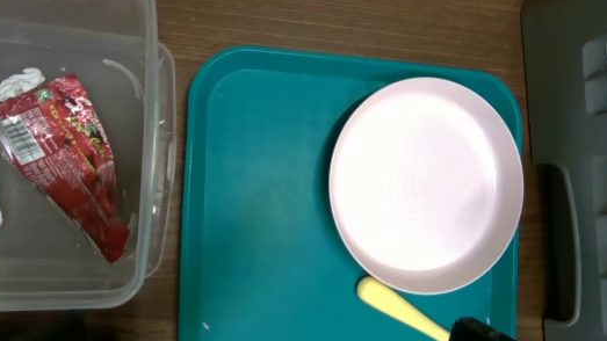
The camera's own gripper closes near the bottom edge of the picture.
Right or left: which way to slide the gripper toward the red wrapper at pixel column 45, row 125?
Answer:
left
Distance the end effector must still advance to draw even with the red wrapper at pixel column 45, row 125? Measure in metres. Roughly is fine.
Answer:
roughly 0.19m
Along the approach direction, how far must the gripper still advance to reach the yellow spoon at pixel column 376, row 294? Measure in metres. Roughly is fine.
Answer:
roughly 0.18m
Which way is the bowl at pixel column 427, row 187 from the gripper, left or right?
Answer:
right
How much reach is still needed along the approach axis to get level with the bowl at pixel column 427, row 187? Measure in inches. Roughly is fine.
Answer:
roughly 10in
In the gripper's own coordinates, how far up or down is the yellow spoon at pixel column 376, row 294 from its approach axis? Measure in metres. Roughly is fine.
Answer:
down: 0.15m
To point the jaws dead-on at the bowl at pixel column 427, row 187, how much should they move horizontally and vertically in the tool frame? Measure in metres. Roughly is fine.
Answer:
right: 0.14m, then down: 0.07m
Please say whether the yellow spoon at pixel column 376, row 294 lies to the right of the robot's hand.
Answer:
yes
